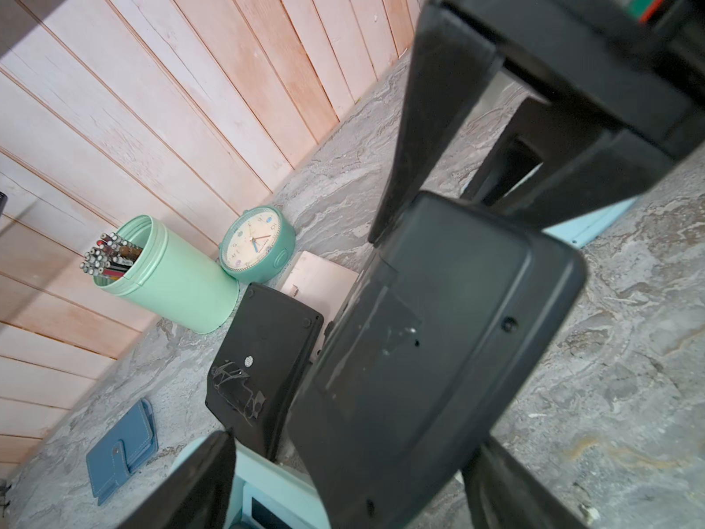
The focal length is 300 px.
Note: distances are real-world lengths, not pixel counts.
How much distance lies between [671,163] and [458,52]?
0.170 feet

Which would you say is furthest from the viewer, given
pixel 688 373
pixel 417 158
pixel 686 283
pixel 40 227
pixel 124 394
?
pixel 124 394

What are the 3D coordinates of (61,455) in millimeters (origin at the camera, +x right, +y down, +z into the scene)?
(-467, 287, 459)

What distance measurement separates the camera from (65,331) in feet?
1.570

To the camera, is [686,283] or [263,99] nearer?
[686,283]

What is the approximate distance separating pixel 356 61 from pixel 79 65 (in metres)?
0.432

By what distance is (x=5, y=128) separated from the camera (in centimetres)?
35.2

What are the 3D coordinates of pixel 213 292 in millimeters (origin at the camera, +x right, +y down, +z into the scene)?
(-202, 39, 425)

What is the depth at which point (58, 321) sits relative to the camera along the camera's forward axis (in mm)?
468

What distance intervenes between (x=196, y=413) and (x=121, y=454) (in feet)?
0.370

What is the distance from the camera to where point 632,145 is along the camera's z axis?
0.065 m

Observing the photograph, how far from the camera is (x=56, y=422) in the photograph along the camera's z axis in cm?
52.6

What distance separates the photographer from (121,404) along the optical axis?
0.458m

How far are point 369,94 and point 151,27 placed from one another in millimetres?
353

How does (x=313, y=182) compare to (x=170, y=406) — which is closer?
(x=170, y=406)

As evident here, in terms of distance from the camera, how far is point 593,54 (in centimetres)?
5.7

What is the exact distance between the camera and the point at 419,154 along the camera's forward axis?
91 mm
